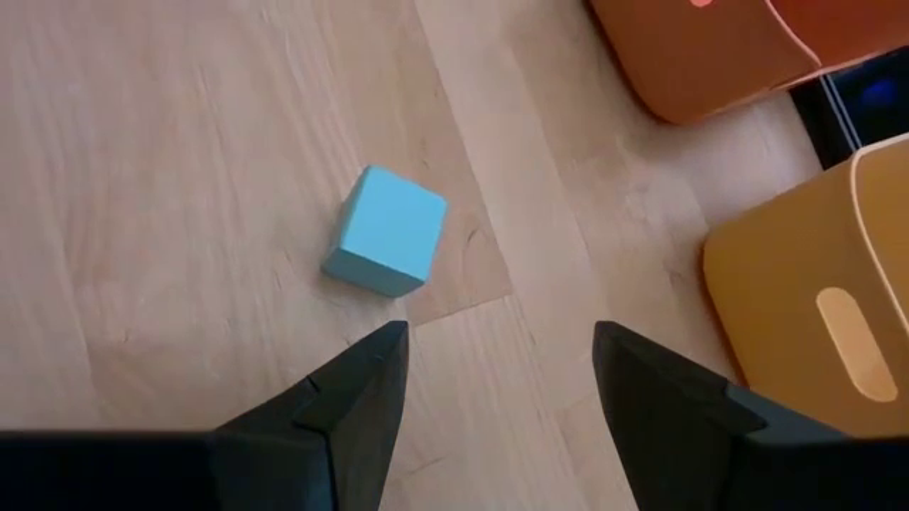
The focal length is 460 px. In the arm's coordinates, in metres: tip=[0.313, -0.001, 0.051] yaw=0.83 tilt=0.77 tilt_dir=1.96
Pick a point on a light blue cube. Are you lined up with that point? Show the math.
Light blue cube: at (384, 232)
Going straight down, the gripper lands at: (418, 362)
Gap right in the image ≈ -0.023 m
Gap up in the image ≈ 0.035 m
Image right, in the arm's axes = (cos(yaw), sin(yaw)) = (cos(0.83), sin(0.83)) = (0.675, 0.738)
Image up, in the arm's axes = (-sin(yaw), cos(yaw)) = (-0.738, 0.675)
Move = gap right × image right + gap up × image up = -0.023 × (0.675, 0.738) + 0.035 × (-0.738, 0.675) = (-0.041, 0.007) m
New position = tip + move = (0.313, -0.001) + (-0.041, 0.007) = (0.272, 0.006) m
Length of the move = √((-0.041)² + 0.007²) = 0.042 m
Lined up (within 0.02 m)? 0.042 ≥ 0.02, so no
